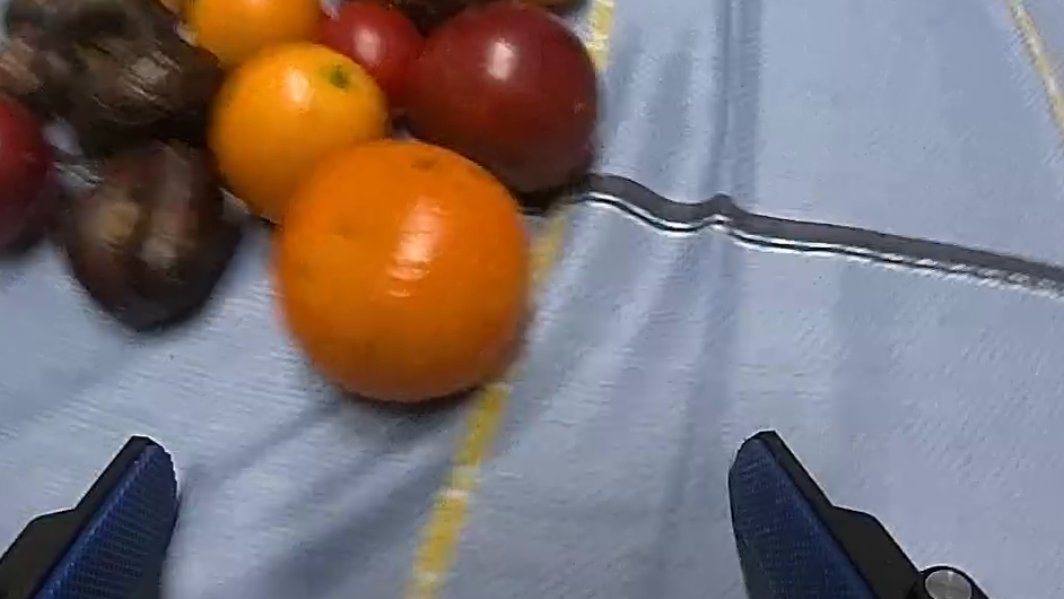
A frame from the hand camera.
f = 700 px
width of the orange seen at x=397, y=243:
42 millimetres
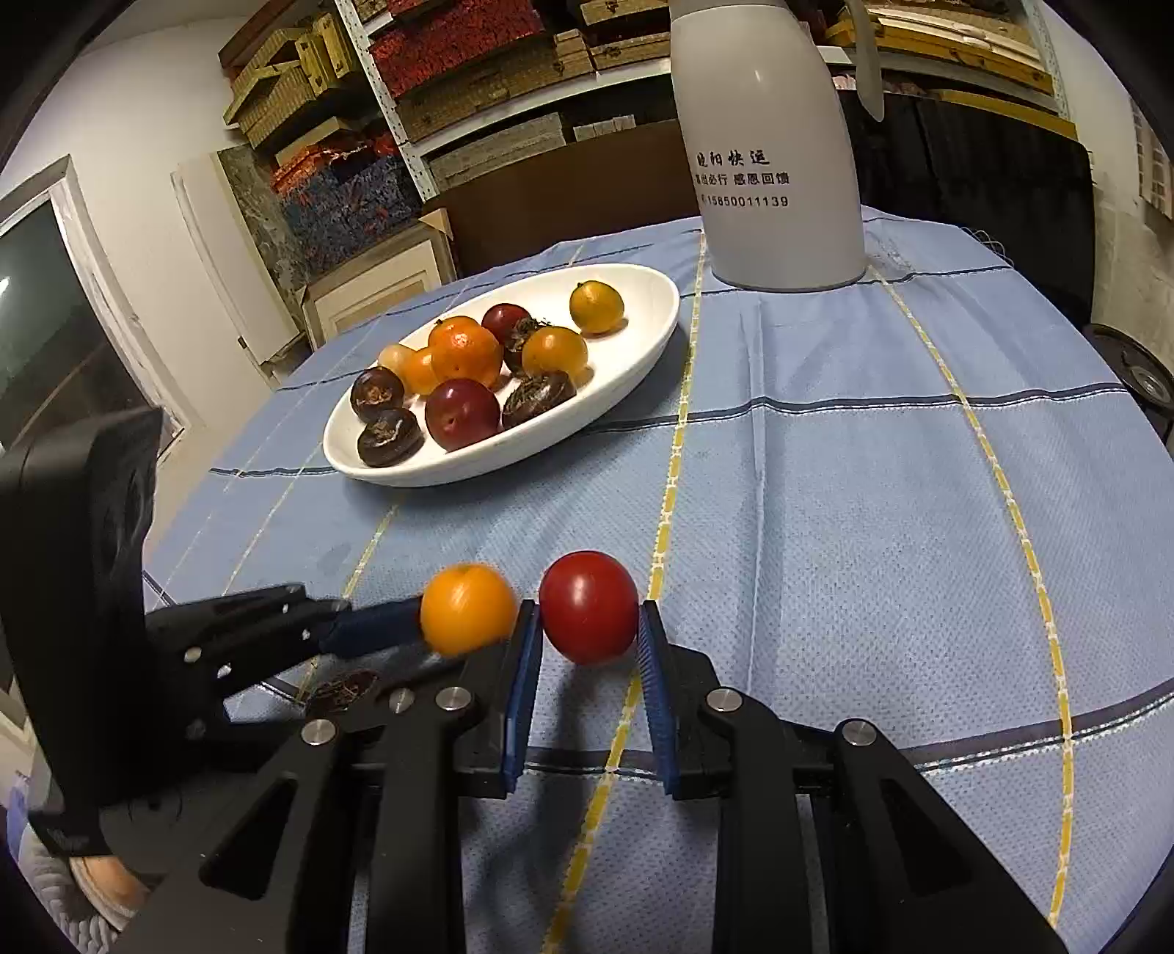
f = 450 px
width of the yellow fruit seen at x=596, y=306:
36 millimetres
